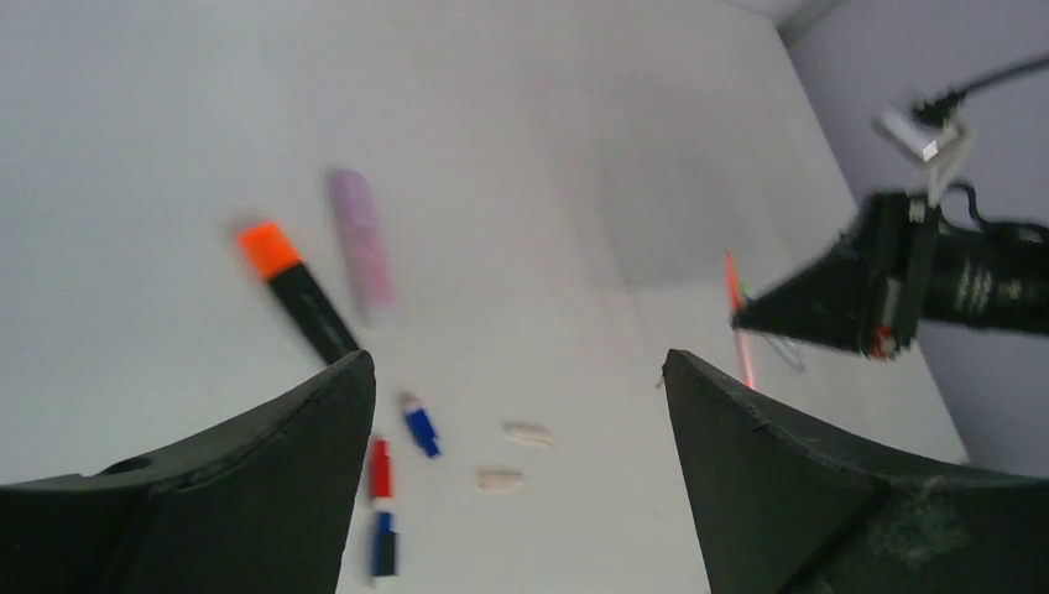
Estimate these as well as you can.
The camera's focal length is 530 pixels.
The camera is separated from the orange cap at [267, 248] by 0.330 m.
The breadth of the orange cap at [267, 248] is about 0.025 m.
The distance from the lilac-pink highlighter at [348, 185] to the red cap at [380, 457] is 0.190 m.
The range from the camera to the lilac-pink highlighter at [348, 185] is 0.379 m.
